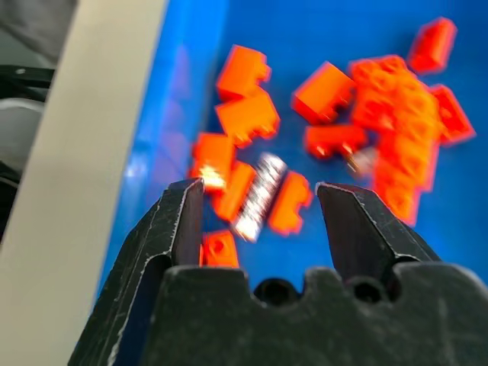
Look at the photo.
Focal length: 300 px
Tell me the width of the battery @ (248, 224) in the real world. [mm] No need to be exact. Write numbers in words. Answer: thirteen millimetres
What is the longest dimension of the battery @ (248, 224)? [mm] No need to be exact. Write numbers in words. Answer: forty-five millimetres
Range to the battery @ (248, 224)? [mm] No need to be exact. Write numbers in words. Answer: one hundred forty-six millimetres
